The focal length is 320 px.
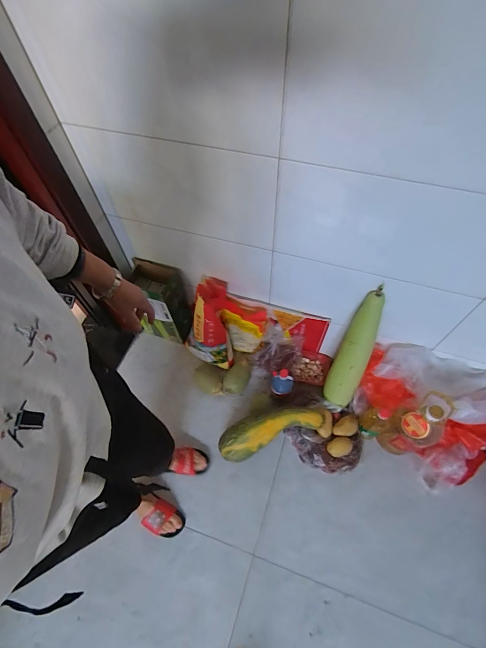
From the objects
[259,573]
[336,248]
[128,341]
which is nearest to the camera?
[336,248]

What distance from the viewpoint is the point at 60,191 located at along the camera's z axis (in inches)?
34.95

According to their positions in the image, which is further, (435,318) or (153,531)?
(153,531)

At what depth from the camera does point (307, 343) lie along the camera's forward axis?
1380mm

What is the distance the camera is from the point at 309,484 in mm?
1140

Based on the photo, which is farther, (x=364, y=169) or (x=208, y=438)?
(x=208, y=438)

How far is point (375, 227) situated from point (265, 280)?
0.396 meters

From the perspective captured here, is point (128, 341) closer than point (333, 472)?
No

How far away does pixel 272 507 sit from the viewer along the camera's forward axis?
109.9 centimetres

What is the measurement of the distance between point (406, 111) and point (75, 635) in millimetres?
1558

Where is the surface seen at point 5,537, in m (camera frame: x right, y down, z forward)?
(-0.155, 0.139, 0.212)

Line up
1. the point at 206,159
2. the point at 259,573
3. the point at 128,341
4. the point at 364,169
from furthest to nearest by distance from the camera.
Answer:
the point at 128,341, the point at 259,573, the point at 206,159, the point at 364,169

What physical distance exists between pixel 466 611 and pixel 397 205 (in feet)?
3.774

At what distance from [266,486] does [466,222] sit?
983 mm

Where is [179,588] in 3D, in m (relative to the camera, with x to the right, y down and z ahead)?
(-0.194, 0.816, 0.999)

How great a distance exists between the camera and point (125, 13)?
615mm

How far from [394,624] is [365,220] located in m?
1.136

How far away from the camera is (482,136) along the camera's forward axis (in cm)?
62.7

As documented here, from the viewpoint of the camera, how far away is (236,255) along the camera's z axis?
1.054 m

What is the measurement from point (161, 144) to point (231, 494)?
1103mm

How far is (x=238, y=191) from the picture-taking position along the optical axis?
864 millimetres

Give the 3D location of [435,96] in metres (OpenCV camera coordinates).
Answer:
(0.351, -0.415, 0.591)

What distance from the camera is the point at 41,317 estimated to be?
0.248 meters
